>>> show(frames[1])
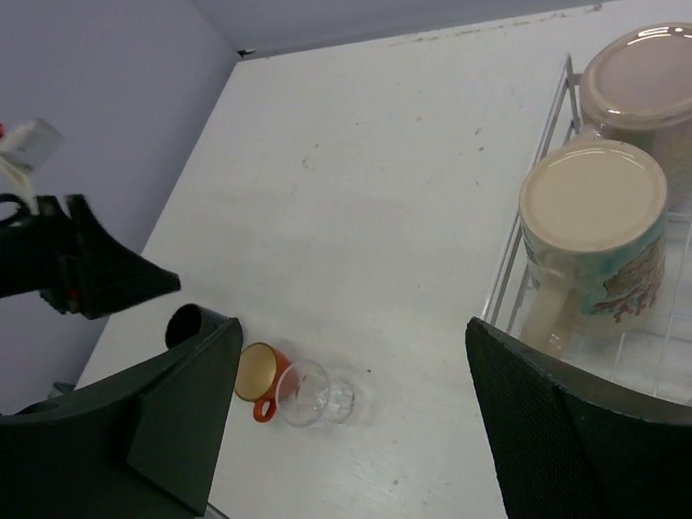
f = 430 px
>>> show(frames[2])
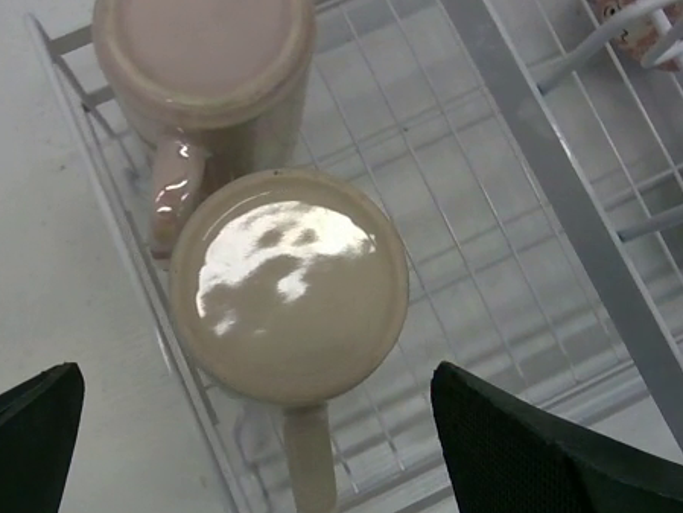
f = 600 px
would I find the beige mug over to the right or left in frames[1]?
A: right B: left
A
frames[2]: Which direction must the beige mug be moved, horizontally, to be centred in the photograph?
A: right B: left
A
